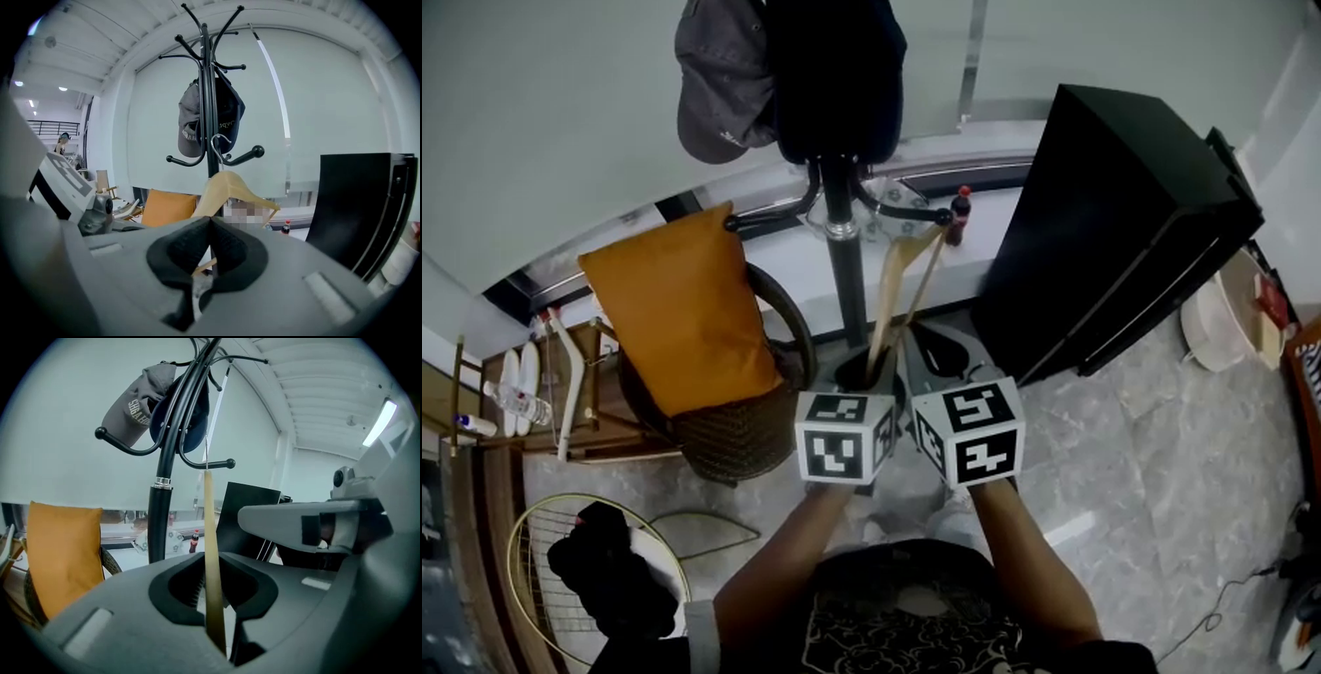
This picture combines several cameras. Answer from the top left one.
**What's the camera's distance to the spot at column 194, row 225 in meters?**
around 0.087 m

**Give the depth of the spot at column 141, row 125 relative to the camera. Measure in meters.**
around 0.985 m

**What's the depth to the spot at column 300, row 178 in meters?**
around 0.557 m

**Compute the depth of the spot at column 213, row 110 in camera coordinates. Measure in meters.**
around 0.246 m

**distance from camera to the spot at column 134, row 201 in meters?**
around 0.783 m

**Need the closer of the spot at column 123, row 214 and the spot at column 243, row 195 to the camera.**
the spot at column 243, row 195

